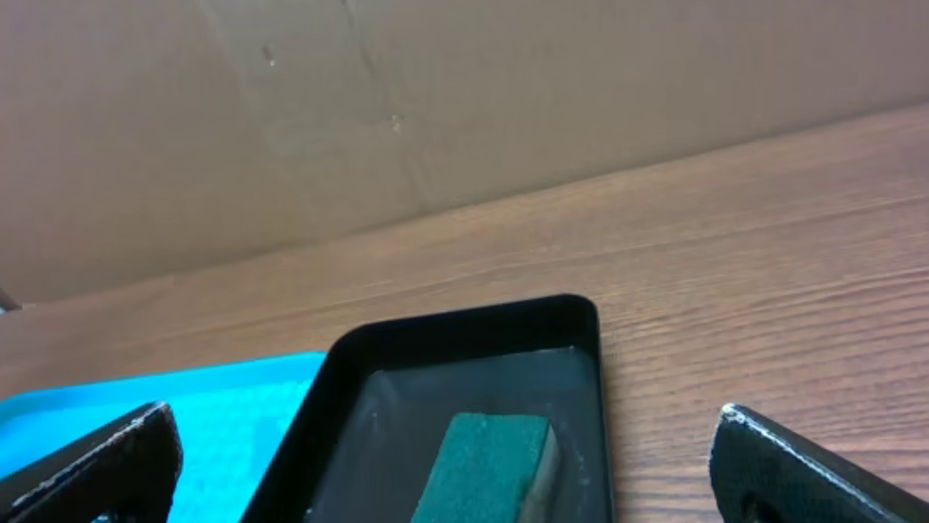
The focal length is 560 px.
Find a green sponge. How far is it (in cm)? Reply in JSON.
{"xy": [484, 503], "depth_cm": 25.6}
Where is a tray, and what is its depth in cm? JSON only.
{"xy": [503, 359], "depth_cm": 38.2}
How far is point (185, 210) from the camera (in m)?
0.719
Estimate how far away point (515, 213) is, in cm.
59.1
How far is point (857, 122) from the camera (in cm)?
52.5
